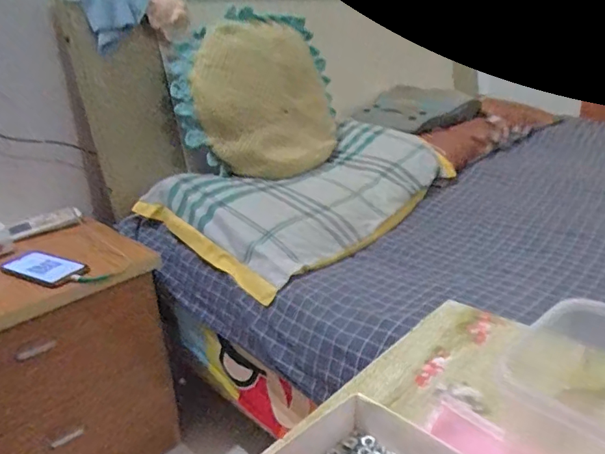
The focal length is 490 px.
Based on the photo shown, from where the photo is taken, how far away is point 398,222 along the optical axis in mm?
1089

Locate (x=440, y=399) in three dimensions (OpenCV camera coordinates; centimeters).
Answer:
(12.5, 15.5, 44.0)

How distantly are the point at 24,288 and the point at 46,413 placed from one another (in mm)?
206

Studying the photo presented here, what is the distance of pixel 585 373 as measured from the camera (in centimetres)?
48.2

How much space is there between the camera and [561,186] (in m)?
1.227

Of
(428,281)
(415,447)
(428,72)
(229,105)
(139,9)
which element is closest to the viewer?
(415,447)

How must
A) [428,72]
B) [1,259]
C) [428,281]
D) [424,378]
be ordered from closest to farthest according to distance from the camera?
[424,378] < [428,281] < [1,259] < [428,72]

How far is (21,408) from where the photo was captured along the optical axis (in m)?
0.770

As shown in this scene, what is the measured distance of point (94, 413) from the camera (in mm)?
834

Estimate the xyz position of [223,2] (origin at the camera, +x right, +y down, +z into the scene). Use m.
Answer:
(-0.237, -0.671, 1.506)

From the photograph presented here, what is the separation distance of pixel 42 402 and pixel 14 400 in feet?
0.131

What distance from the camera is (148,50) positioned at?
1.382m

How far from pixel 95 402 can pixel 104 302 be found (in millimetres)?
168

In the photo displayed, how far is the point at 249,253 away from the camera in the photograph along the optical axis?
885 mm

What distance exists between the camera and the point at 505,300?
2.567 feet

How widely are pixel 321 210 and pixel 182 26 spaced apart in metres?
0.800

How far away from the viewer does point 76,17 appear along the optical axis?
1.477 m

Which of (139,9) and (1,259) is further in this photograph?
(139,9)

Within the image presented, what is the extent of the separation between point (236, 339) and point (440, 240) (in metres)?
0.471

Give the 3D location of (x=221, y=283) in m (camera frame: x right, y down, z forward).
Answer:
(-0.144, 0.102, 0.883)

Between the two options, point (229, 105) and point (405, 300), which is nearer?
point (405, 300)

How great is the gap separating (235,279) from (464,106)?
1.000m

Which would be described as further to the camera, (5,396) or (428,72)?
(428,72)
